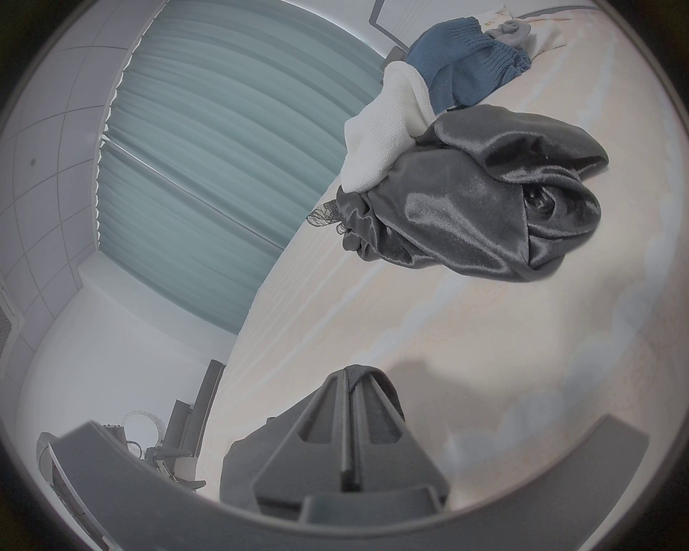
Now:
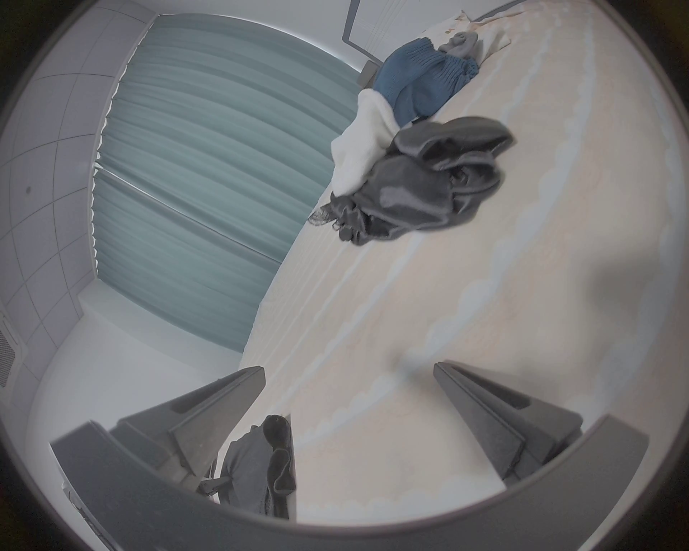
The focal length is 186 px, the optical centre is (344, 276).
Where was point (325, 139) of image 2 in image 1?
[341, 123]
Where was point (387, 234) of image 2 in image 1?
[408, 259]
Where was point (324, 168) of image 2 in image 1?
[338, 156]
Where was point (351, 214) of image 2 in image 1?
[362, 220]
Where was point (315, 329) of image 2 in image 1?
[303, 352]
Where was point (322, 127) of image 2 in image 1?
[339, 111]
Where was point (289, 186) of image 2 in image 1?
[298, 171]
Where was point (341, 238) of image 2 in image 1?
[345, 246]
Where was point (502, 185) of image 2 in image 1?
[595, 233]
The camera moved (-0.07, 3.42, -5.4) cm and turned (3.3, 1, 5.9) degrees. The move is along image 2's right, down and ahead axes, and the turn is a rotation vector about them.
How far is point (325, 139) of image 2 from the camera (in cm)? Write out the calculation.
Same point in image 1: (341, 123)
Lens distortion: too large to triangulate
Depth ≈ 120.2 cm
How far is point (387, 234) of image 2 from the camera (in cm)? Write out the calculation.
Same point in image 1: (408, 259)
Lens distortion: small
Corrected for the turn = (408, 259) rotated by (-3.3, -1, -5.9) degrees = (403, 264)
Shift in y = 264 - 234 = 30 px
Pixels from centre = 264 - 276 = -12 px
Depth = (focal length · move down - pixels from centre · move ahead) / shift = (186 · 3.42 - (-12) · (-5.4)) / 30 = (636.12 - 64.8) / 30 = 571.32 / 30 = 19.0 cm
